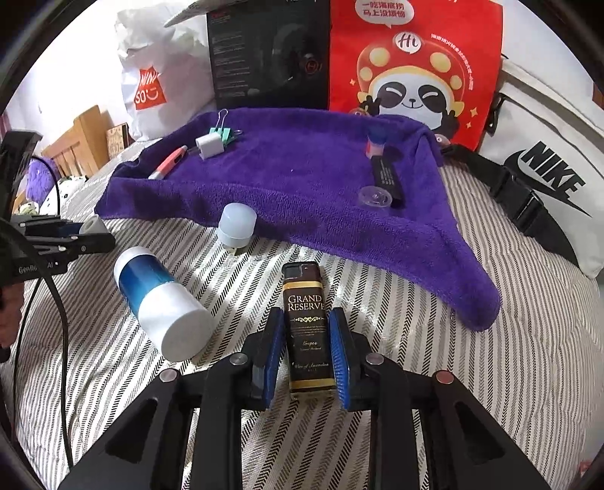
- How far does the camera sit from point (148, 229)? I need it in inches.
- About 7.1 in
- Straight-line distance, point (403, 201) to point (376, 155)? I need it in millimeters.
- About 73 mm
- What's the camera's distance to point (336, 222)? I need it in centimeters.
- About 13.2 cm
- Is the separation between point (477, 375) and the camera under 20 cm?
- Yes
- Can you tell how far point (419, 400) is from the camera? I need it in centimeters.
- About 6.2 cm
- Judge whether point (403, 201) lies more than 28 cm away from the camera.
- No
